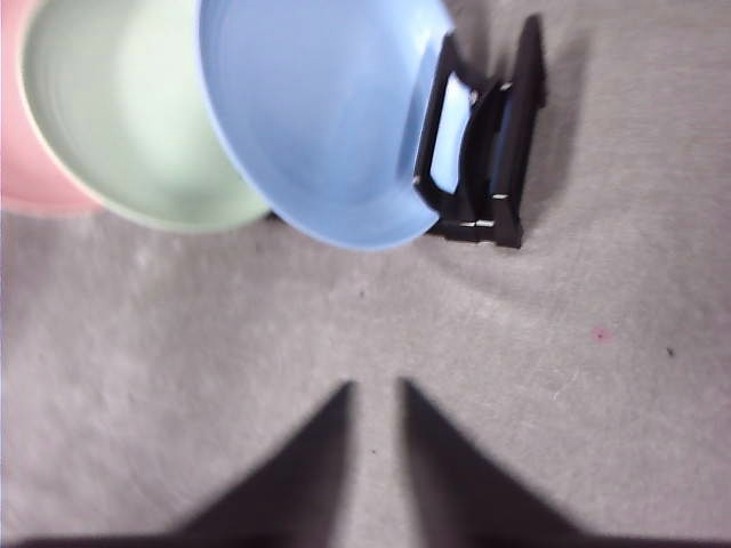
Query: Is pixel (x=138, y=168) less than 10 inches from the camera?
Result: No.
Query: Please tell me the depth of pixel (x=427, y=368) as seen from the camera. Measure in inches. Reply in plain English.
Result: Pixel (x=427, y=368) sits about 13.4 inches away.
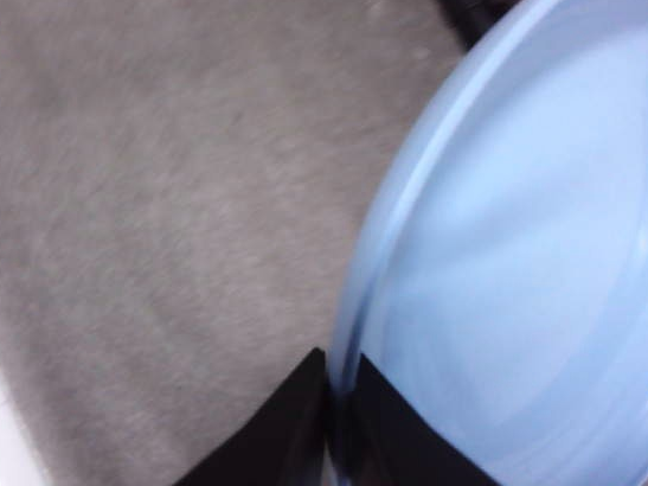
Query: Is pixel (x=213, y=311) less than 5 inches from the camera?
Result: No.
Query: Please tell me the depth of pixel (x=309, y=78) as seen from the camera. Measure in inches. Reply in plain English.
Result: Pixel (x=309, y=78) sits about 11.8 inches away.
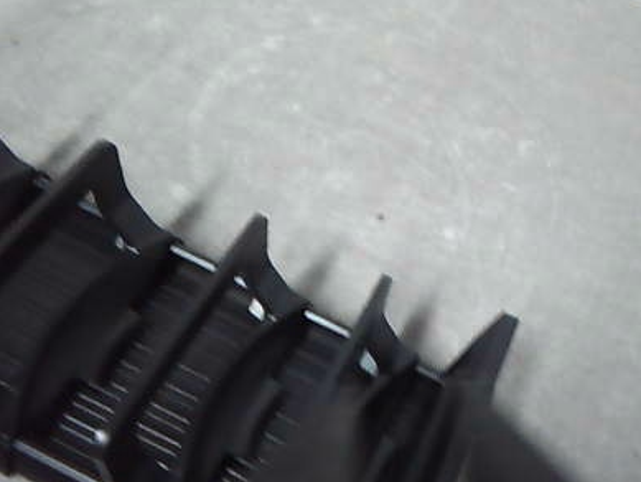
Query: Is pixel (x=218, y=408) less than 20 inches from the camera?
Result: Yes.
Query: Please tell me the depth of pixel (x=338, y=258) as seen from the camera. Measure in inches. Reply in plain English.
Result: Pixel (x=338, y=258) sits about 14.9 inches away.
